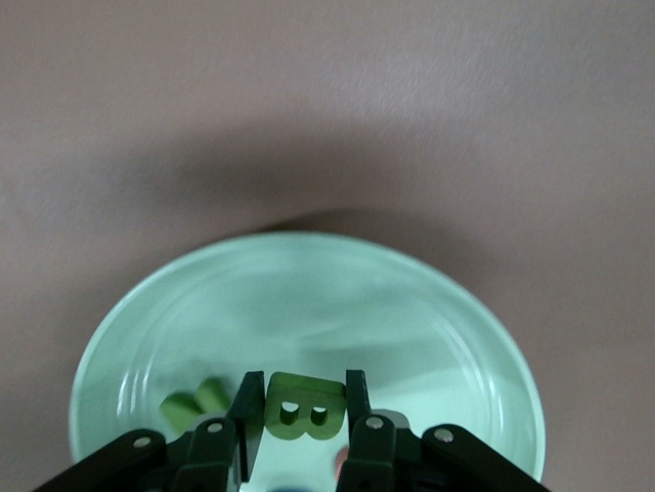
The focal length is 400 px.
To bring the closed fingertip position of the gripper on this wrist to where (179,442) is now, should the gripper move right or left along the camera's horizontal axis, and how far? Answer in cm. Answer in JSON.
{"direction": "left", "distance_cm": 3.4}

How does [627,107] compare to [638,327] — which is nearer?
[627,107]

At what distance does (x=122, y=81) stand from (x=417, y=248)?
0.444 ft

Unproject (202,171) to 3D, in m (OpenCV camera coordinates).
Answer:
(-0.052, -0.031, 0.162)

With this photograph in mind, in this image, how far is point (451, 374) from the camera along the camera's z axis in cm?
17.4

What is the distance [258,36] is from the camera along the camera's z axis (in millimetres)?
147

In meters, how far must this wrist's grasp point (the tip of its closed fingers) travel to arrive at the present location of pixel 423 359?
0.054

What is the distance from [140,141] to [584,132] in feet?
0.574

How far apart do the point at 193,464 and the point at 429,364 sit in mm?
111

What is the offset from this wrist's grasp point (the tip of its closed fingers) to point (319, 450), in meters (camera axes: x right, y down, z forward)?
(0.006, 0.039, 0.028)

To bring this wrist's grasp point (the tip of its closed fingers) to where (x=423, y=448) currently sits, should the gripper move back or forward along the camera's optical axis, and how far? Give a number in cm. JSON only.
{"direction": "back", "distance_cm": 5.6}

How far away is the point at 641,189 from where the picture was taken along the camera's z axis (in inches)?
6.12

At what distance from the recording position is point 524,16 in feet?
0.464

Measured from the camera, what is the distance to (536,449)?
0.522 feet

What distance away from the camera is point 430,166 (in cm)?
15.7

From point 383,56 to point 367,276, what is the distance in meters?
0.084

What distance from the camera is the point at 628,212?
0.158 meters

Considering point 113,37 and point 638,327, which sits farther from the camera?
point 638,327

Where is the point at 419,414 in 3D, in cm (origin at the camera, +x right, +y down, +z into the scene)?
(4.1, 7.7, 18.2)

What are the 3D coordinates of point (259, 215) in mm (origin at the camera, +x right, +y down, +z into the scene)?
(-29, -13, 166)

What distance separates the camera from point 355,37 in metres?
0.146

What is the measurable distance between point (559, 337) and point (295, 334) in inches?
4.60

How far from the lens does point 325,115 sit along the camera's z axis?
154mm

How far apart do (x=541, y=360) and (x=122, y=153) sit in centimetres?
20.2
